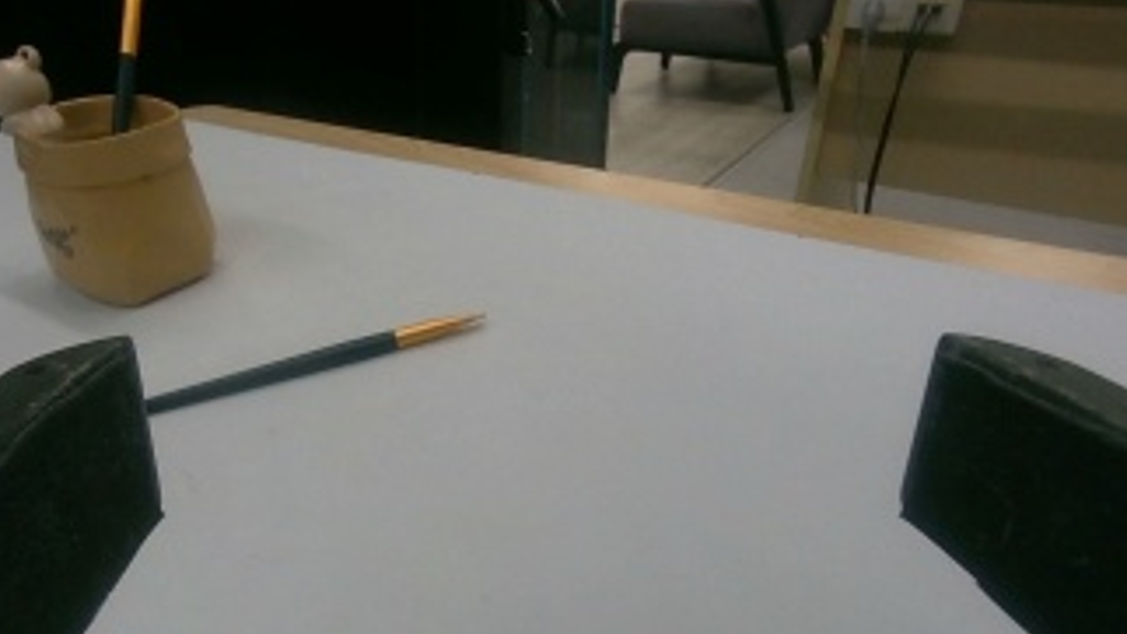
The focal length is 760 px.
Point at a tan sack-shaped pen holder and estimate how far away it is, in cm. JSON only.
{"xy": [124, 218], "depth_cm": 32.9}
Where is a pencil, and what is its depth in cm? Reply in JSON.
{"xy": [365, 348], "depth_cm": 30.5}
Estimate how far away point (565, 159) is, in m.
2.054
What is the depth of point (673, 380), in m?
0.286
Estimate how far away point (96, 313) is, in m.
0.349
